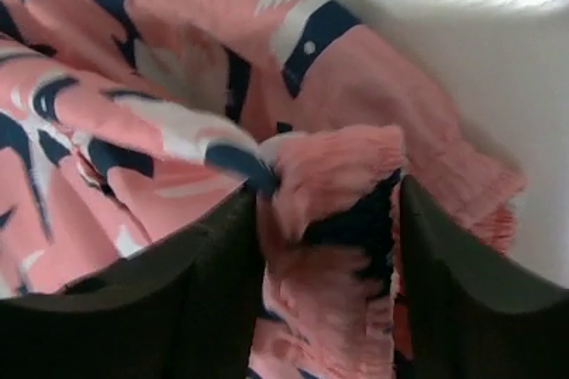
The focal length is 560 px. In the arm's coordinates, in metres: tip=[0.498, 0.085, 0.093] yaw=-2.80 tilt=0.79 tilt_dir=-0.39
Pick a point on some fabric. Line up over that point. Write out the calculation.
Fabric: pixel (172, 42)
Going straight down, the gripper lands at: (334, 186)
Gap right in the image ≈ -0.135 m
Gap up in the image ≈ 0.010 m
Image right, in the arm's axes = (cos(yaw), sin(yaw)) = (cos(-2.80), sin(-2.80)) = (-0.942, -0.335)
Image up, in the arm's axes = (-sin(yaw), cos(yaw)) = (0.335, -0.942)
Move = gap right × image right + gap up × image up = -0.135 × (-0.942, -0.335) + 0.010 × (0.335, -0.942) = (0.131, 0.036) m
Target = tip + move = (0.498, 0.085) + (0.131, 0.036) = (0.629, 0.121) m
Length of the move = √(0.131² + 0.036²) = 0.136 m
Lined up before the move (within 0.02 m)? 0.136 ≥ 0.02, so no
